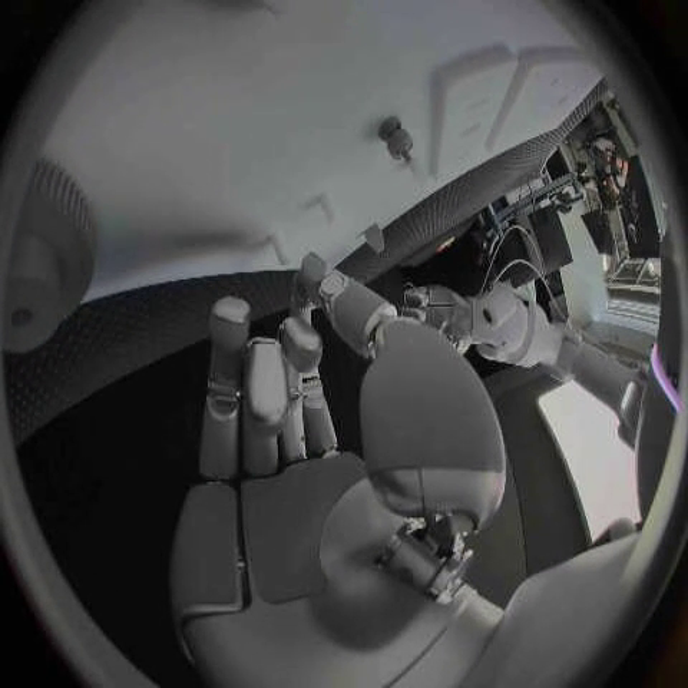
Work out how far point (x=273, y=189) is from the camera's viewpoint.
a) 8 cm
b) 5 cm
a) 8 cm
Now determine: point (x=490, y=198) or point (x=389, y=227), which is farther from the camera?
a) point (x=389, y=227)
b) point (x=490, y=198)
b) point (x=490, y=198)
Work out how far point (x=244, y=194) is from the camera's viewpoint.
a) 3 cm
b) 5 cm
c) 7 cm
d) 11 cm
c) 7 cm
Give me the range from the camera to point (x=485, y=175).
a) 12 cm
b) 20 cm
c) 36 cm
b) 20 cm
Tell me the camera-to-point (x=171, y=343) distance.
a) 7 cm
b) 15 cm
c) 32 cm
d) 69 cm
b) 15 cm
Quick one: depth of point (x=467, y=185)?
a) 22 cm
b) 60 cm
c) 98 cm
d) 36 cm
a) 22 cm
